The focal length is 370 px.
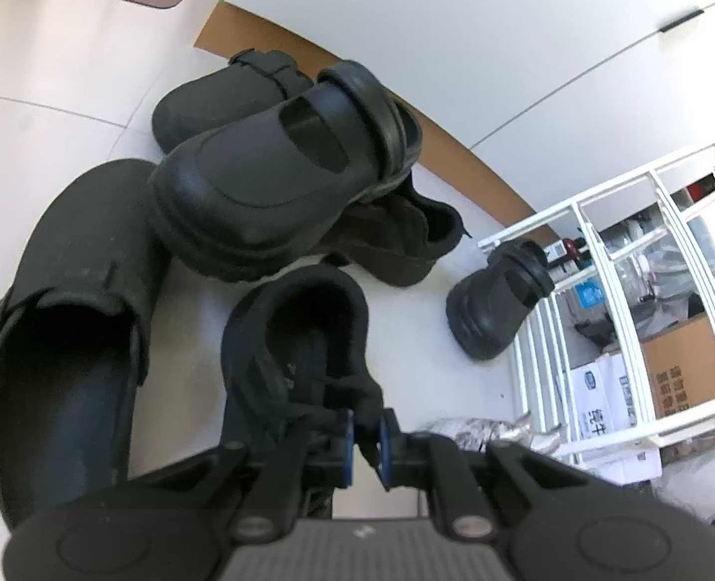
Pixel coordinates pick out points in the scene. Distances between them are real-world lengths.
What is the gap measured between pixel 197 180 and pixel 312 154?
8.2 centimetres

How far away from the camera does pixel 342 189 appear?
0.832ft

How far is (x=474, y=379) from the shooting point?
1.622ft

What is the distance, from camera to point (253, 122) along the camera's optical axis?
0.718 ft

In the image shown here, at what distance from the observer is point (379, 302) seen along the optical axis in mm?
432

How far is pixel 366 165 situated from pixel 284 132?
0.064 meters

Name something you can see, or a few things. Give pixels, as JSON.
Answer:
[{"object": "black sneaker", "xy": [292, 347]}]

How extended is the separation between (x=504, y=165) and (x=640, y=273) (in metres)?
0.467

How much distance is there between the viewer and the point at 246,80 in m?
0.330

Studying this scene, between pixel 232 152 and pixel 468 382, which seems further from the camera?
pixel 468 382

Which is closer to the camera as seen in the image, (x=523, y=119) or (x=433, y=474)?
(x=433, y=474)

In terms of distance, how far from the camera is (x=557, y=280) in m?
0.798

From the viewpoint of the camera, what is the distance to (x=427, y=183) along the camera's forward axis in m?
0.652

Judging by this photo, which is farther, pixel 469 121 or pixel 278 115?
pixel 469 121

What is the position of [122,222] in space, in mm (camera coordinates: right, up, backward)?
(-146, 47, -198)

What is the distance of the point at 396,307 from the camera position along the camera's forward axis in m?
0.447

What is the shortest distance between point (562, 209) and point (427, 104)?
0.287 meters

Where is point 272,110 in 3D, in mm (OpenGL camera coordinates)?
(-57, 123, -228)
